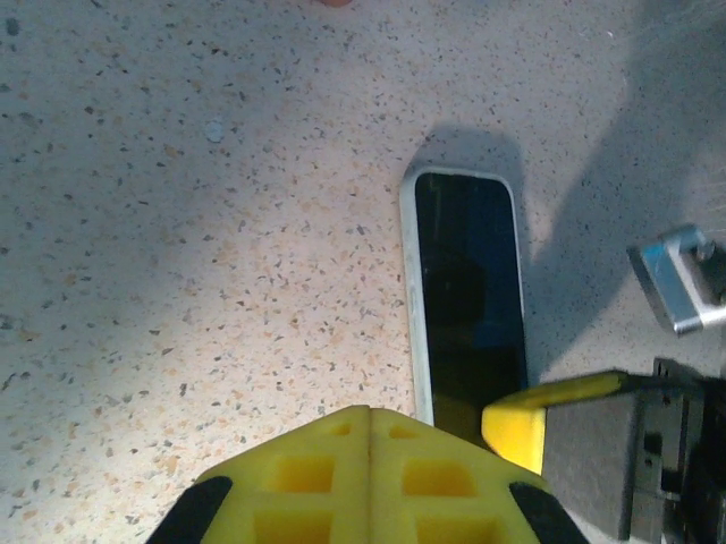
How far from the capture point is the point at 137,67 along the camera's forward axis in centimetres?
15.2

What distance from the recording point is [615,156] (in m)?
0.339

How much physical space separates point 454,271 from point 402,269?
0.025 metres

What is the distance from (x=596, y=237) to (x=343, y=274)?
8.39 inches

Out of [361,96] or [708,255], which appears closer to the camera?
[708,255]

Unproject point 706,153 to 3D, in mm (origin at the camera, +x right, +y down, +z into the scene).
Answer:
(353, -121, 449)

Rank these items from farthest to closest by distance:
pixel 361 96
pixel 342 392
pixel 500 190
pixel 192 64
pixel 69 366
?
1. pixel 500 190
2. pixel 361 96
3. pixel 342 392
4. pixel 192 64
5. pixel 69 366

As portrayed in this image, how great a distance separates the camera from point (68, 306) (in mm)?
134

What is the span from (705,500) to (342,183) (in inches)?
7.03

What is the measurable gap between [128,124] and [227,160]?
3.5 centimetres

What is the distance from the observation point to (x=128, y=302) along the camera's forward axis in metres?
0.144

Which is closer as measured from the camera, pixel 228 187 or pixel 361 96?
pixel 228 187

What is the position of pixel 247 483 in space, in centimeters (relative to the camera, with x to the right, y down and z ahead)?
(-1.6, 3.0, 6.2)

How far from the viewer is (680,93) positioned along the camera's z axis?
424 millimetres

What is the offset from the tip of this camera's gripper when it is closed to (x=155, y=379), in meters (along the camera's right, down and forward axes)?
(-0.070, 0.002, 0.053)

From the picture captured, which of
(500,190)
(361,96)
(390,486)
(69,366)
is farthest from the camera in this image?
(500,190)

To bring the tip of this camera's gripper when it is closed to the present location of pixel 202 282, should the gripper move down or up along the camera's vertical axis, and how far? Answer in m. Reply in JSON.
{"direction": "up", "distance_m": 0.030}

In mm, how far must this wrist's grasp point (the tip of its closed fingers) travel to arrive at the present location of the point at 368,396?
101

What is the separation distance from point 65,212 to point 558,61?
313 mm

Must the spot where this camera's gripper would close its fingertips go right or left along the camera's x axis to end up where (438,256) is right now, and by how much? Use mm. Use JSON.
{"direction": "right", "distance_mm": 33}

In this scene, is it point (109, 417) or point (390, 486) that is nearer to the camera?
point (390, 486)

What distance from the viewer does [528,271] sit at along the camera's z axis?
10.37 inches

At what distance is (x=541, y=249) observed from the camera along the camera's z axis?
10.73 inches

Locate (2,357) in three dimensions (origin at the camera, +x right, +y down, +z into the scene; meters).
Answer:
(-0.103, 0.025, 0.124)

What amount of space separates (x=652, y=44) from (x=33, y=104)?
1.569 ft

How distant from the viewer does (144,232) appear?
0.487 ft

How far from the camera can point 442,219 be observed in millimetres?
207
